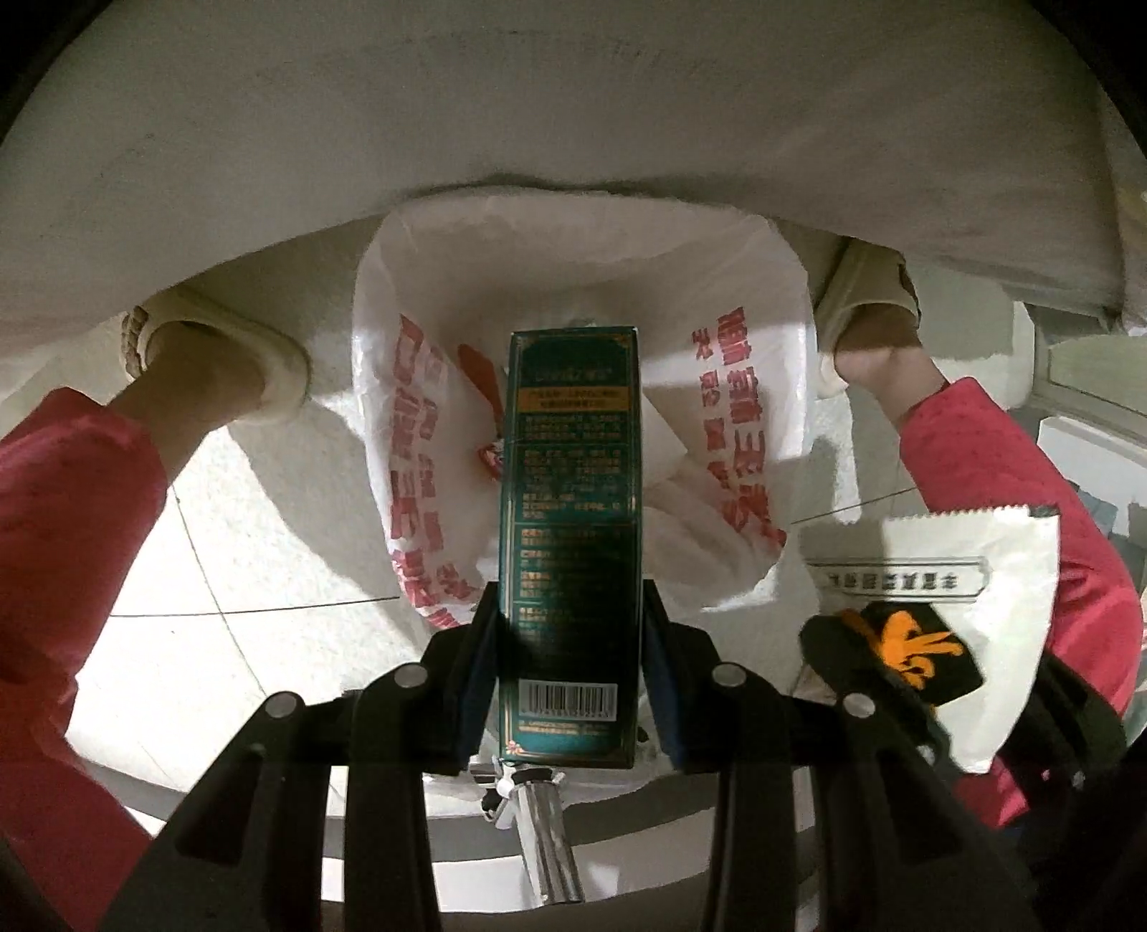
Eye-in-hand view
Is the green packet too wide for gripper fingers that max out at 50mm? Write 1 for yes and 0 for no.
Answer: 0
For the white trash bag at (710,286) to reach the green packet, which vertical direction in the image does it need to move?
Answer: down
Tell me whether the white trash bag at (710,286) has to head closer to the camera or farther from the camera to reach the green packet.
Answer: closer
